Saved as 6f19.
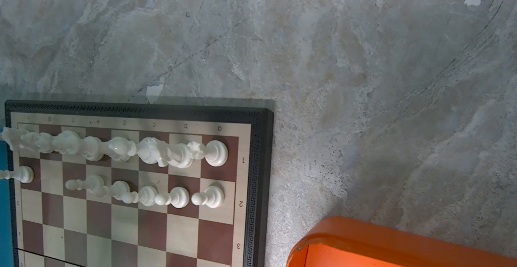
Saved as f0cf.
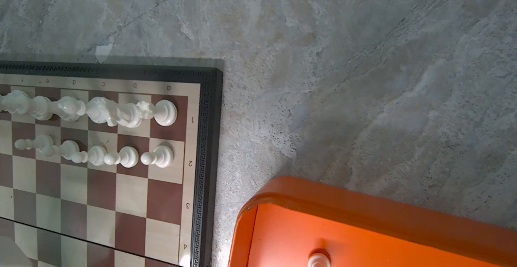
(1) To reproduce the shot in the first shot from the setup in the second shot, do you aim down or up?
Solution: Up.
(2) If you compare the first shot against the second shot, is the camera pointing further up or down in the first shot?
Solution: Up.
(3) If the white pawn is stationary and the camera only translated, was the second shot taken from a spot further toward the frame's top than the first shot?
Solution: No.
